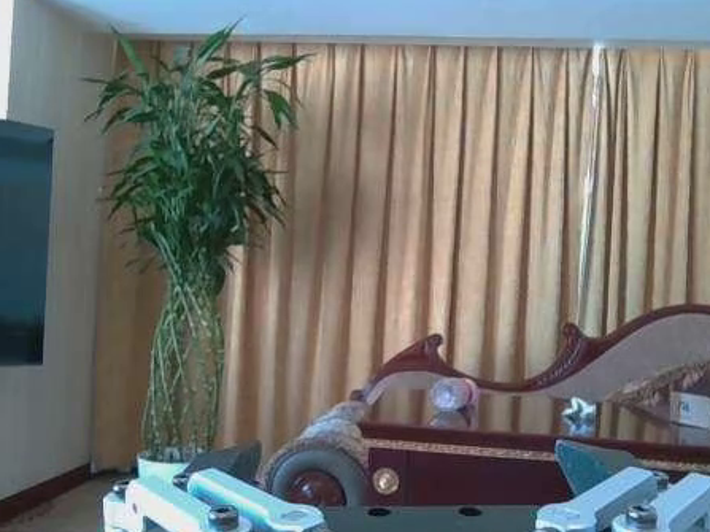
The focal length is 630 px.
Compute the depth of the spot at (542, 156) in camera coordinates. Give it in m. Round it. It's 3.10 meters away.
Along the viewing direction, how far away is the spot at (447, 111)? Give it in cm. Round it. 318 centimeters.
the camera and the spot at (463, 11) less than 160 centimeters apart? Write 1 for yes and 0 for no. 0
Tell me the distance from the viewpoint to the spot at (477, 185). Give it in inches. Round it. It's roughly 123 inches from the lens.
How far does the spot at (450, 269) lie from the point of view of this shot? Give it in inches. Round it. Estimated at 123 inches.
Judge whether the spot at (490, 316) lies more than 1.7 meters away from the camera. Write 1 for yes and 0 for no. 1
